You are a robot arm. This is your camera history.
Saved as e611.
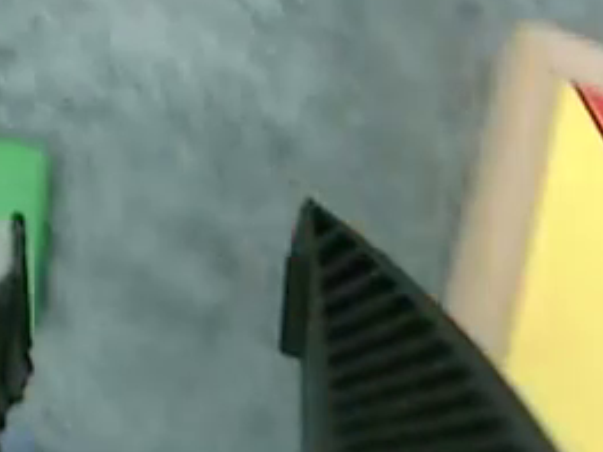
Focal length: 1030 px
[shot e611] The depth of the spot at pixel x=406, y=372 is 104 mm.
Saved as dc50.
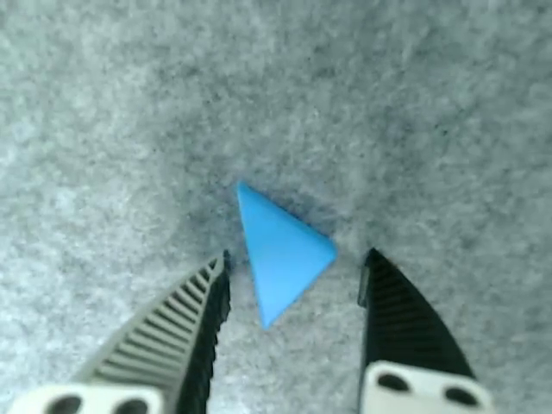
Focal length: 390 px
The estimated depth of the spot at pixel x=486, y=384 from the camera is 143 mm.
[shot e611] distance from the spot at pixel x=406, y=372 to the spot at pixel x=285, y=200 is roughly 111 mm
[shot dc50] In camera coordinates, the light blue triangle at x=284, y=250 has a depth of 109 mm.
